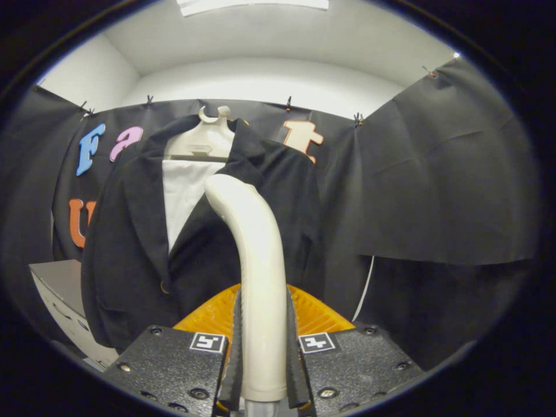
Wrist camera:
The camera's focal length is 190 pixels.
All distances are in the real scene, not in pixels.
[request] How far is the point at (345, 257) located from the point at (365, 113)?
[reply] about 97.8 cm
[request] Checking: how far is the point at (365, 113) from my camera right now?
[reply] about 92.7 cm
[request] Tell which is farther away: the point at (345, 257) or the point at (139, 167).
[reply] the point at (345, 257)
[request] How far is the point at (211, 156) from where the picture was taken?
[reply] about 29.0 cm
[request] How far back from the lens is the point at (196, 245)?
[reply] about 23.7 cm
[request] Depth check: which is nearer the camera, the point at (331, 81) or the point at (322, 321)?
[reply] the point at (322, 321)
[request] how far is it the point at (322, 321) to the point at (211, 156)
[reply] about 30.2 cm
[request] From the point at (196, 245), how far is the point at (139, 167)?
[reply] about 18.2 cm
